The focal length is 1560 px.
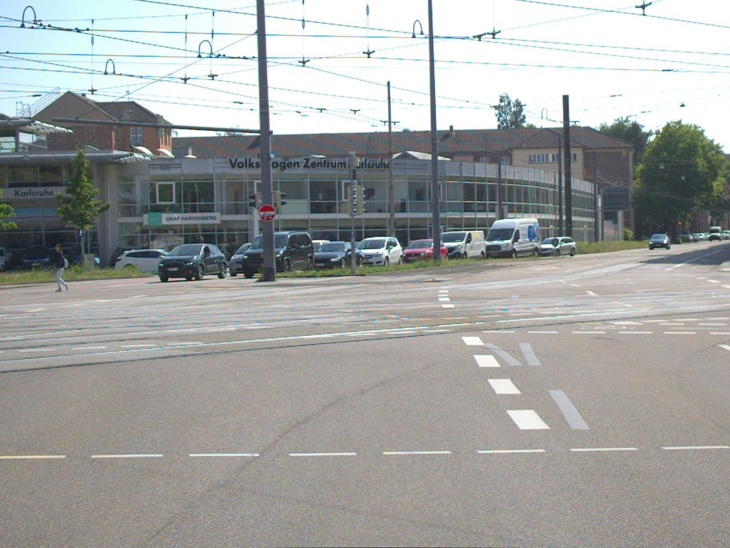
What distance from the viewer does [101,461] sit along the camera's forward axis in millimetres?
11145

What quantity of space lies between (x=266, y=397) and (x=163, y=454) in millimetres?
4105

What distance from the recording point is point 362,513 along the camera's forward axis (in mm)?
8916

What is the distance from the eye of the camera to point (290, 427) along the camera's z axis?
43.4 ft

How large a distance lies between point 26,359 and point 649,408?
892 cm

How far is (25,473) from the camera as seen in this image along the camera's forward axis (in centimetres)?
1048

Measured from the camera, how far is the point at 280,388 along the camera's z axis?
53.6ft

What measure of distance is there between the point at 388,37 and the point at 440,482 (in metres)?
21.0

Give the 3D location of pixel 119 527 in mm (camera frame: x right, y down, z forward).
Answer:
(-1330, 1365, 8501)

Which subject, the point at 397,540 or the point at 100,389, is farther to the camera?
the point at 100,389

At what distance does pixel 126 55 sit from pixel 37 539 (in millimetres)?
24644

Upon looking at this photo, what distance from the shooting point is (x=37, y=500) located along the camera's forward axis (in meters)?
9.35

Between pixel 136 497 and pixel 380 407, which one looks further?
pixel 380 407

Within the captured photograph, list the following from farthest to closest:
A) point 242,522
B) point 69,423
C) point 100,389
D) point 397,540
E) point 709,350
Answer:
point 709,350
point 100,389
point 69,423
point 242,522
point 397,540

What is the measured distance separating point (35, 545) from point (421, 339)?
15.1 m

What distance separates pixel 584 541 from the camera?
8.10 meters

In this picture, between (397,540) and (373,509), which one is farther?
(373,509)

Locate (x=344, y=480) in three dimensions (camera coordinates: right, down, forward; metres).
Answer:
(-0.13, 1.35, 10.29)

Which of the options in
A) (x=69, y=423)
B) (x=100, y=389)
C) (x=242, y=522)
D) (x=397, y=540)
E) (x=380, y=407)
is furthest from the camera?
(x=100, y=389)

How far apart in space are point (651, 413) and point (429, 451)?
3183 millimetres

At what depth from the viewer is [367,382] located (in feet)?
55.9

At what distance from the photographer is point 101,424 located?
1328 centimetres

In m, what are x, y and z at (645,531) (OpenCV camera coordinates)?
(1.51, 1.38, 8.41)
